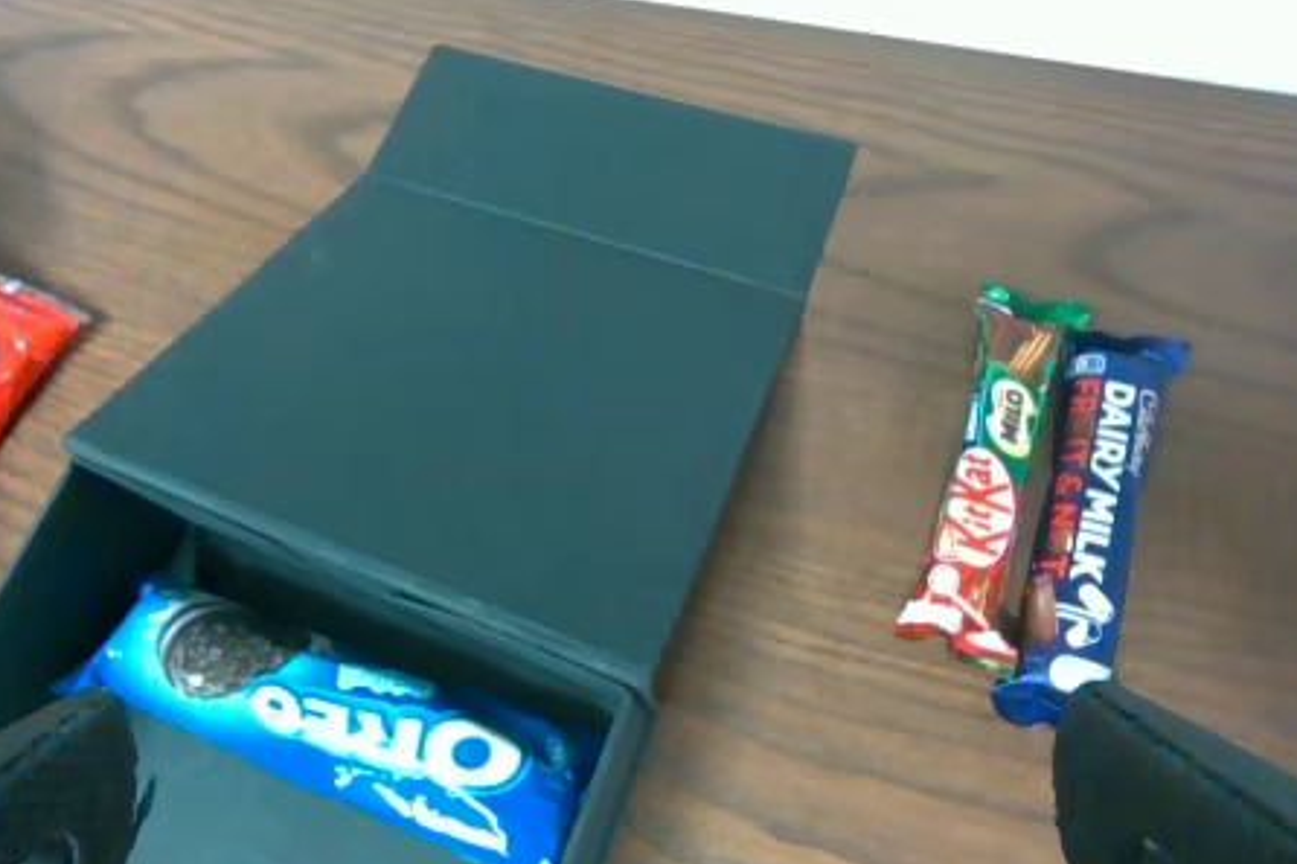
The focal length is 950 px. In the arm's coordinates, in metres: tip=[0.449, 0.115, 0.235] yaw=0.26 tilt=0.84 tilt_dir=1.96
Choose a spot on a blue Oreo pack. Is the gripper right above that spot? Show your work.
Blue Oreo pack: pixel (426, 754)
Where the gripper would land: (678, 798)
Offset right in the picture ≈ -0.076 m
Offset up in the picture ≈ 0.011 m
Picture right, in the arm's axes = (cos(yaw), sin(yaw)) = (cos(0.26), sin(0.26)) = (0.966, 0.257)
Picture up, in the arm's axes = (-sin(yaw), cos(yaw)) = (-0.257, 0.966)
Move = offset right × picture right + offset up × picture up = -0.076 × (0.966, 0.257) + 0.011 × (-0.257, 0.966) = (-0.076, -0.009) m
Target = tip + move = (0.449, 0.115) + (-0.076, -0.009) = (0.373, 0.106) m
Distance to move = √((-0.076)² + (-0.009)²) = 0.077 m
Lined up (within 0.02 m)? 0.077 ≥ 0.02, so no
